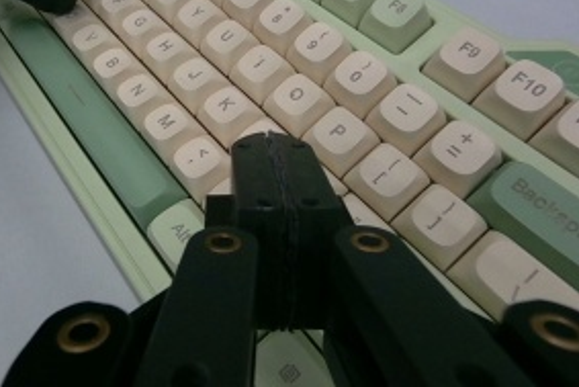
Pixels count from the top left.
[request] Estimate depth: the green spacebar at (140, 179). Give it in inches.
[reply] 5.6 in
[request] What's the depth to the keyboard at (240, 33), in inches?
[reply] 6.4 in
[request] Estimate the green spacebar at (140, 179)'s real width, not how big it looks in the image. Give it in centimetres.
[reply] 1.7 cm
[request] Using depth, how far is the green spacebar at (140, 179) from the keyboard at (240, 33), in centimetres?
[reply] 6.5 cm
